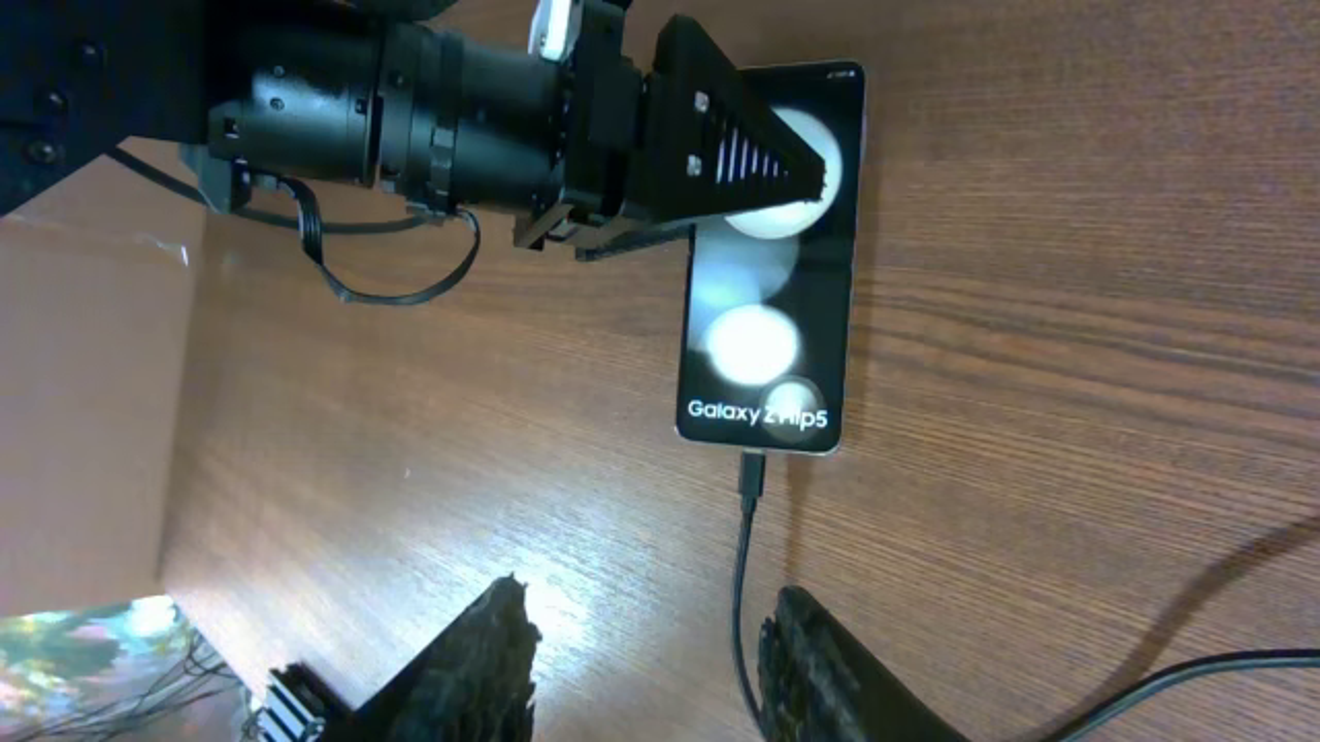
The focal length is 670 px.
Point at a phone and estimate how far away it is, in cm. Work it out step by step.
Position in the image: (764, 363)
Opposite edges: (690, 247), (853, 259)
Span in pixels = sqrt((853 - 690)^2 + (259 - 247)^2) = 163 px
Real span: about 7.2 cm
Depth = focal length * real span / span in pixels = 670 * 7.2 / 163 = 29.6 cm
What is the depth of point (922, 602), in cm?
25.5
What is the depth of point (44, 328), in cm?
65.6
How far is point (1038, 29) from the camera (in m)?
0.25
